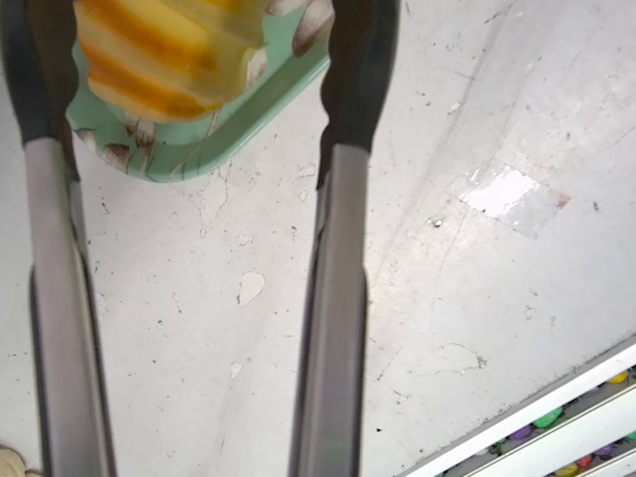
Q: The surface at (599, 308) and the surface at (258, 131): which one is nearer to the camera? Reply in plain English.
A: The surface at (258, 131), by the look of it.
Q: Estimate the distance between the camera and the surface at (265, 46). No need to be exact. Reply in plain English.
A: About 19 centimetres.
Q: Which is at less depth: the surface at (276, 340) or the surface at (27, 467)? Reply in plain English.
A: That would be the surface at (276, 340).
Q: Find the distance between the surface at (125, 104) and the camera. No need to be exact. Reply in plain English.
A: It's about 16 centimetres away.
